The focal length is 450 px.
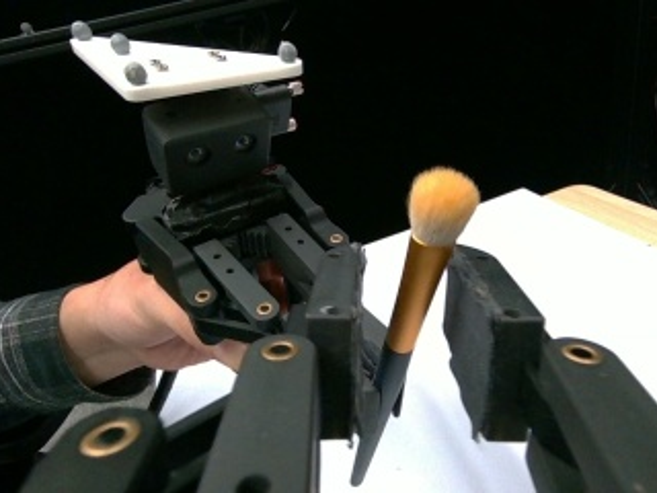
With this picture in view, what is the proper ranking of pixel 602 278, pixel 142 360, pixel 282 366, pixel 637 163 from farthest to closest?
pixel 637 163 > pixel 602 278 > pixel 142 360 > pixel 282 366

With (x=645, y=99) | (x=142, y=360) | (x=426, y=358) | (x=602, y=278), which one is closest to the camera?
(x=142, y=360)

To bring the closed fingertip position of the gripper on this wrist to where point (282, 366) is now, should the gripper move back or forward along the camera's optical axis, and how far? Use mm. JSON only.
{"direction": "back", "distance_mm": 43}

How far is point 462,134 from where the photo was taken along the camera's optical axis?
1.047 meters

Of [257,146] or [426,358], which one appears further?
[426,358]

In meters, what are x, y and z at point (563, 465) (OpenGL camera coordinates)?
(0.035, -0.033, -0.063)

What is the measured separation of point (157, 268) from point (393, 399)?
10.9 centimetres

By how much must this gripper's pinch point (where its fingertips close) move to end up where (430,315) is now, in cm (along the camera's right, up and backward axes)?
(8.0, -5.9, -30.6)

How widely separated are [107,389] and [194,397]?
5.17 inches

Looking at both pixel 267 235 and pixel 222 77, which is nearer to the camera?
pixel 222 77

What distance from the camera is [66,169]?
0.868m

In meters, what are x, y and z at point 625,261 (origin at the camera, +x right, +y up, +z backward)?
(0.289, -0.015, -0.413)

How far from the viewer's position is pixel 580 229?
48.2cm

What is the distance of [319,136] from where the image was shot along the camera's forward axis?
93.9 cm

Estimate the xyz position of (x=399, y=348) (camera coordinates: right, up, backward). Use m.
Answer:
(0.017, -0.024, -0.104)

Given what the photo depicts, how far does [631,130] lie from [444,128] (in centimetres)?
59.2

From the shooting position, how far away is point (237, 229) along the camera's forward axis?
0.188m

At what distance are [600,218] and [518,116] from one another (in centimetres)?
64.4

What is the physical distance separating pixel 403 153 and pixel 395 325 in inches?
37.91

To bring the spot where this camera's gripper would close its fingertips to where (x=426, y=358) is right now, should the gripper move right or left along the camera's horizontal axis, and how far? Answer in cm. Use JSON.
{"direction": "right", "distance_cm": 6.6}

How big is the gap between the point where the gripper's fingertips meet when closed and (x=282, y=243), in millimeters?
79

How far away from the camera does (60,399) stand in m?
0.274

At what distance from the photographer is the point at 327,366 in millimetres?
78

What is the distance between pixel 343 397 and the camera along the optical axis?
3.11 inches

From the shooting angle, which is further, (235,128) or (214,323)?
(235,128)

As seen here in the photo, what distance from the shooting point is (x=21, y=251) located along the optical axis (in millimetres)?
900

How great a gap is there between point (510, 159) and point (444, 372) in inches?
35.95
